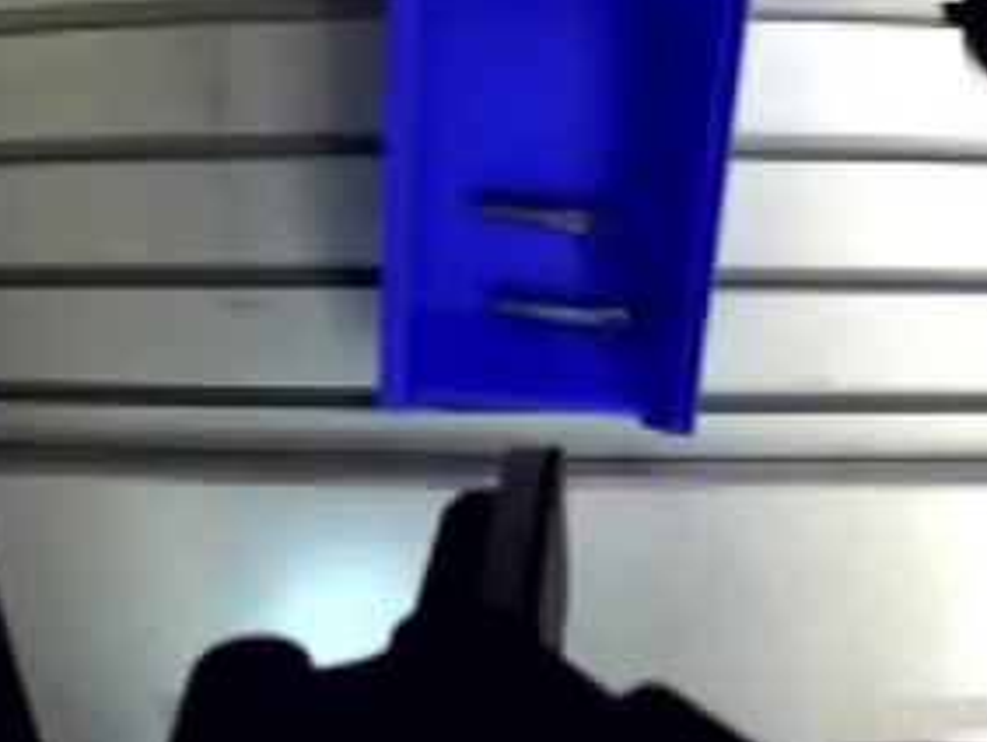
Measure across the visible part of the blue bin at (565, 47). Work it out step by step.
Real size ≈ 10.0 cm
Edge pixels: (385, 166), (720, 199)
Size in the image = sqrt((720 - 385)^2 + (199 - 166)^2) = 337 px
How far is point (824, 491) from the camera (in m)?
0.508
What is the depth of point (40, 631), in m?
0.532
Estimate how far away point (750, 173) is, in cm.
47.2
